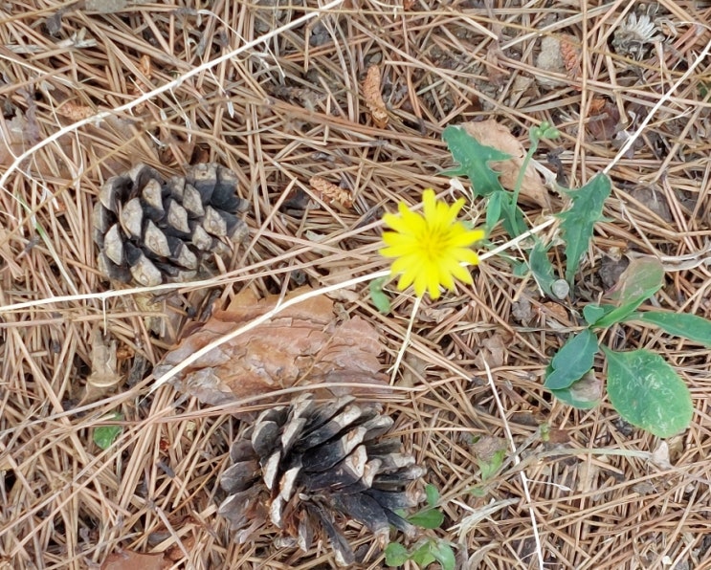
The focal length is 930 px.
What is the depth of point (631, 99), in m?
0.326
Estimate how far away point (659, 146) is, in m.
0.330
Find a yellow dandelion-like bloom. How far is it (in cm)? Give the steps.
Pixel: (430, 246)
Endpoints: (423, 193), (438, 295)
Apparent span = sqrt((438 - 423)^2 + (295 - 193)^2) = 103 px
Actual span: about 3.0 cm
Depth = focal length * actual span / apparent span = 930 * 3.0 / 103 = 27.1 cm
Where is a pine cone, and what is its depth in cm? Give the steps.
Pixel: (319, 474)
Endpoints: (221, 478), (424, 471)
Apparent span = sqrt((424 - 221)^2 + (478 - 471)^2) = 203 px
Actual span: about 6.7 cm
Depth = focal length * actual span / apparent span = 930 * 6.7 / 203 = 30.7 cm
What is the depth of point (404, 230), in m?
0.265
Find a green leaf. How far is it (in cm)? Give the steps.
Pixel: (582, 220)
Endpoints: (566, 279), (598, 174)
Apparent span = sqrt((598 - 566)^2 + (279 - 174)^2) = 110 px
Actual span: about 3.7 cm
Depth = focal length * actual span / apparent span = 930 * 3.7 / 110 = 31.3 cm
